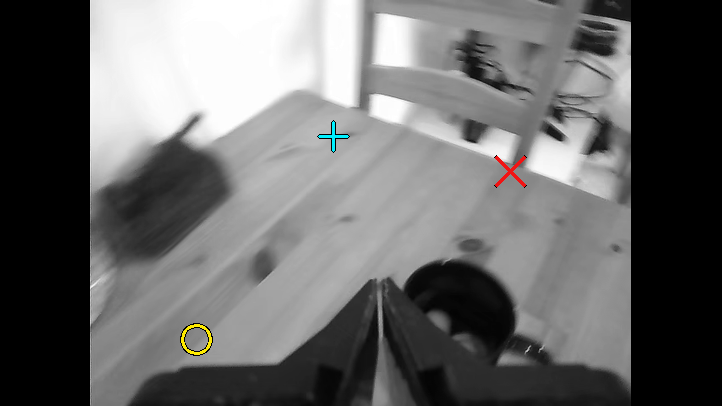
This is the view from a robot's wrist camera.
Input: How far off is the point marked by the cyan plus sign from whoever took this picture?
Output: 57 cm
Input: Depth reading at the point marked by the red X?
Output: 51 cm
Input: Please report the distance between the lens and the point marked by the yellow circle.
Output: 36 cm
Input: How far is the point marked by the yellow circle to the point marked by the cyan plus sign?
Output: 33 cm
